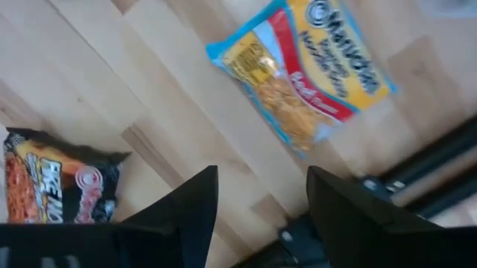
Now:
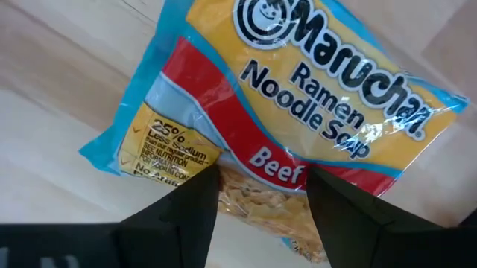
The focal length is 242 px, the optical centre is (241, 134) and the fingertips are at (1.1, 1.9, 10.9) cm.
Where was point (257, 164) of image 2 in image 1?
[294, 80]
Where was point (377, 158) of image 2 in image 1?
[350, 97]
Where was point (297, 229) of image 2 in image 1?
[301, 124]
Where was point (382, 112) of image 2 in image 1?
[357, 74]
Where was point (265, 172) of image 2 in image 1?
[297, 87]
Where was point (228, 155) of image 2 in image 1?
[282, 72]
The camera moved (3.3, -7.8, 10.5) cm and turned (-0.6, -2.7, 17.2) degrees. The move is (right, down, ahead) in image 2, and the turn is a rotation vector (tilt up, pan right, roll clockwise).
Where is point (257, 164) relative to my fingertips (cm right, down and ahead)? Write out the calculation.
Match in image 1: (294, 80)
Lens distortion: small
Corrected for the turn = (294, 80) rotated by (0.6, 2.7, -17.2) degrees = (287, 62)
Shift in y = 62 - 164 = -102 px
Pixels from centre = 62 - 134 = -72 px
Depth = (focal length * move down - pixels from centre * move ahead) / shift = (242 * (-7.8) - (-72) * 10.5) / (-102) = (-1887.6 - (-756)) / (-102) = -1131.6 / (-102) = 11.1 cm
Right of the camera = (x - centre x) * depth / focal length = (257 - 241) * 11.1 / 242 = 0.7 cm
Down from the camera = (y - centre y) * depth / focal length = (164 - 134) * 11.1 / 242 = 1.4 cm
Offset = (right, down, depth) - fingertips = (0.7, 1.4, 11.1) - (1.1, 1.9, 10.9) = (-0.4, -0.5, 0.2) cm
If I closed now, would that point be between the fingertips? yes
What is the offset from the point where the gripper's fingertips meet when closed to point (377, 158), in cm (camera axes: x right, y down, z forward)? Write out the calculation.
Match in image 1: (350, 97)
Lens distortion: small
Corrected for the turn = (350, 97) rotated by (0.6, 2.7, -17.2) degrees = (347, 61)
Shift in y = 61 - 158 = -97 px
Pixels from centre = 61 - 134 = -73 px
Depth = (focal length * move down - pixels from centre * move ahead) / shift = (242 * (-7.8) - (-73) * 10.5) / (-97) = (-1887.6 - (-766.5)) / (-97) = -1121.1 / (-97) = 11.6 cm
Right of the camera = (x - centre x) * depth / focal length = (377 - 241) * 11.6 / 242 = 6.5 cm
Down from the camera = (y - centre y) * depth / focal length = (158 - 134) * 11.6 / 242 = 1.2 cm
Offset = (right, down, depth) - fingertips = (6.5, 1.2, 11.6) - (1.1, 1.9, 10.9) = (5.4, -0.7, 0.7) cm
If I closed now, would that point be between the fingertips? no
